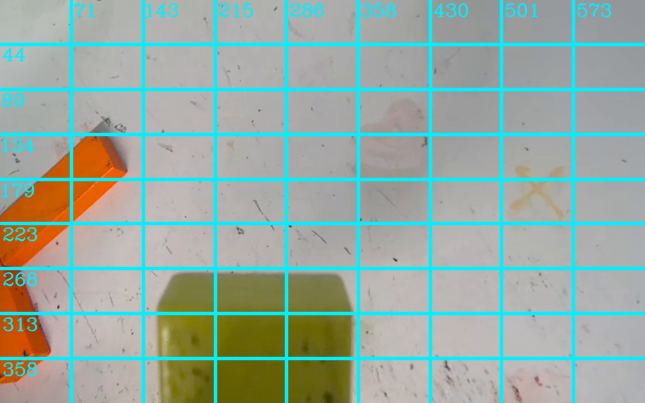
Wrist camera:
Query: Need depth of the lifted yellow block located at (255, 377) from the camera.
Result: 7.7 cm
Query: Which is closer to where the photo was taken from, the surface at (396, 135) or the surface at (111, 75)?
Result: the surface at (396, 135)
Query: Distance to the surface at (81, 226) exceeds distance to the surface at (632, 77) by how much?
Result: 5.0 cm
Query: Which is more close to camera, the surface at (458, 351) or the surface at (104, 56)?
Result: the surface at (458, 351)
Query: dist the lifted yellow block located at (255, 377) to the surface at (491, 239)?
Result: 18.6 cm
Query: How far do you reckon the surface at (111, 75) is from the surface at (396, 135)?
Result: 18.1 cm
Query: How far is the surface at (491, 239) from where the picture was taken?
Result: 24.4 cm
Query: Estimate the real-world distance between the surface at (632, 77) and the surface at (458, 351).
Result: 13.3 cm
